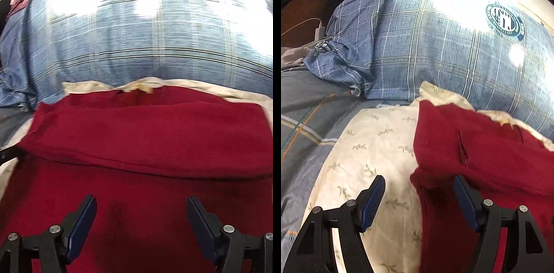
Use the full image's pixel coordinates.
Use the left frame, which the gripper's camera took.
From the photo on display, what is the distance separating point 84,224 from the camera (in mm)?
80

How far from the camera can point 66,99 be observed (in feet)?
1.054

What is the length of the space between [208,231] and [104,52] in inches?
15.18

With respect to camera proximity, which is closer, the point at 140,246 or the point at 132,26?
the point at 140,246

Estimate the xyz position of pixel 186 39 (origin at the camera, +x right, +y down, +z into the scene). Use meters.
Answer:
(0.104, -0.209, 0.279)

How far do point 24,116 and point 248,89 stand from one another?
61.3cm

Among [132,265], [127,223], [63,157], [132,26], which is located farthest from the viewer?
[132,26]

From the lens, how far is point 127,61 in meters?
0.335

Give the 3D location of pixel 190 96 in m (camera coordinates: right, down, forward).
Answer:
(0.097, -0.074, 0.271)

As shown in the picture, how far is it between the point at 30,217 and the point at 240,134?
0.891 feet

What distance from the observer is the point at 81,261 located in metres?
0.103

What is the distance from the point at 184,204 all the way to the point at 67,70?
41.3cm

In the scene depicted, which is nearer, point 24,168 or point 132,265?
point 132,265

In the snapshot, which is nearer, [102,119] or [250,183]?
[250,183]

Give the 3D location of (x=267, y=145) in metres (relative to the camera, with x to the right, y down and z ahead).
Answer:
(0.153, 0.005, 0.138)

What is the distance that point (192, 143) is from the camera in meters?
0.159

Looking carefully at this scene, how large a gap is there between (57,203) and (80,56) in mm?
347

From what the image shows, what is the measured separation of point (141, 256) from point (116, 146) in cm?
11.8

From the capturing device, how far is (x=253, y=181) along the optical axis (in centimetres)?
12.2

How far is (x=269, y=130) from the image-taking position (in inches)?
6.07

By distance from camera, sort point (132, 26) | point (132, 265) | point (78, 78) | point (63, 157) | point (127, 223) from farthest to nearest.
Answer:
point (78, 78)
point (132, 26)
point (63, 157)
point (127, 223)
point (132, 265)

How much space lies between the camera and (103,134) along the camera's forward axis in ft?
0.643

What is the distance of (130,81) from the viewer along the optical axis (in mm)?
360
